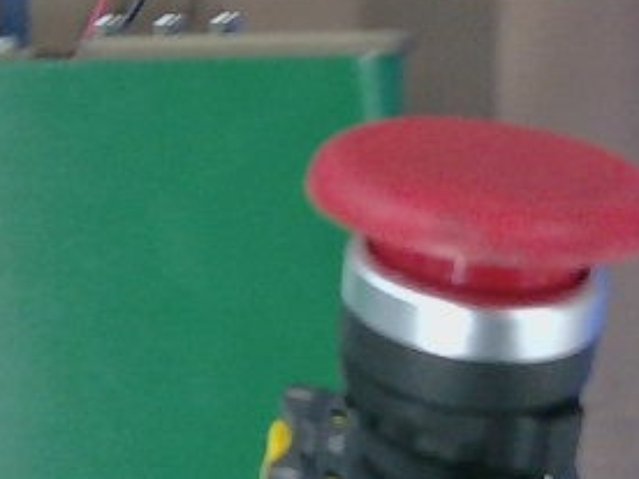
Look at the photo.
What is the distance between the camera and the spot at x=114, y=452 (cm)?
29.7 centimetres.
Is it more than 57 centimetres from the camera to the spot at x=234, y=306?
Nope.
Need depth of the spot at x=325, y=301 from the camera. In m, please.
0.295 metres.
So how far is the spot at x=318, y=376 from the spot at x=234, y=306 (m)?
0.030 metres.
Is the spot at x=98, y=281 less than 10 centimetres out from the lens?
Nope.
